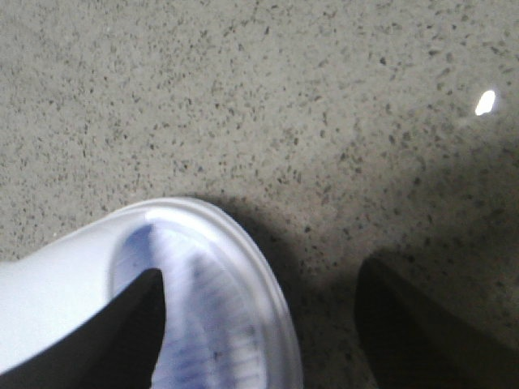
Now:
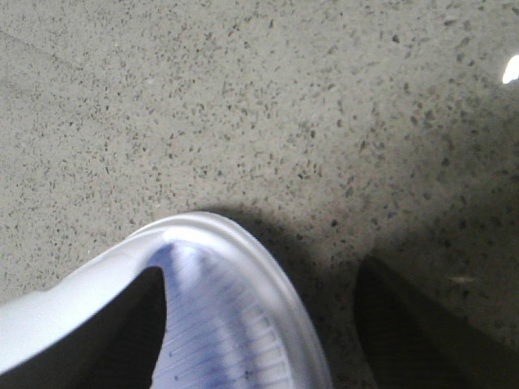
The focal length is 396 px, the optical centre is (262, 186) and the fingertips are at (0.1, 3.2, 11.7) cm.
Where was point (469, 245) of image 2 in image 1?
[431, 262]
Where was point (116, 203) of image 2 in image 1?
[89, 188]
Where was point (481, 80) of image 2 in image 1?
[456, 109]
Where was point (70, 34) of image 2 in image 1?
[62, 12]
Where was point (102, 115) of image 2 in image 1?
[85, 98]
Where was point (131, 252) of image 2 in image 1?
[112, 228]
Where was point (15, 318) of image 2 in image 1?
out of view
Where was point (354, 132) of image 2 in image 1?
[336, 144]
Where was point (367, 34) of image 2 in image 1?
[357, 53]
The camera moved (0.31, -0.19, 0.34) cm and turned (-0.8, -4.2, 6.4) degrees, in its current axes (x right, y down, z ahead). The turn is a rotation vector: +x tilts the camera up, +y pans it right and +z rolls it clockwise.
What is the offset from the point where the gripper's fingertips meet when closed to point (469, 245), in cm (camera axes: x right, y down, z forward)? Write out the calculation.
Same point in image 1: (431, 262)
Lens distortion: small
With the camera's turn undone = (431, 262) rotated by (0.8, 4.2, -6.4) degrees = (473, 237)
Parallax in y = 237 - 245 = -8 px, too small to triangulate
Estimated depth: about 11.6 cm
Right of the camera = (x - centre x) * depth / focal length = (469 - 262) * 11.6 / 396 = 6.1 cm
Down from the camera = (y - centre y) * depth / focal length = (245 - 186) * 11.6 / 396 = 1.7 cm
From the fingertips = (right, down, depth) - fingertips = (6.1, 1.7, 11.6) - (0.1, 3.2, 11.7) = (6.0, -1.5, -0.1) cm
Between the fingers? no
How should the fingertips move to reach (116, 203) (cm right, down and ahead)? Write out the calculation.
Same point in image 1: (89, 188)
Lens distortion: small
With the camera's turn undone = (89, 188) rotated by (0.8, 4.2, -6.4) degrees = (123, 200)
Parallax in x = 123 - 116 = 7 px, too small to triangulate
Estimated depth: about 19.9 cm
Right of the camera = (x - centre x) * depth / focal length = (116 - 262) * 19.9 / 396 = -7.3 cm
Down from the camera = (y - centre y) * depth / focal length = (203 - 186) * 19.9 / 396 = 0.9 cm
From the fingertips = (right, down, depth) - fingertips = (-7.3, 0.9, 19.9) - (0.1, 3.2, 11.7) = (-7.4, -2.3, 8.2) cm
Between the fingers? no
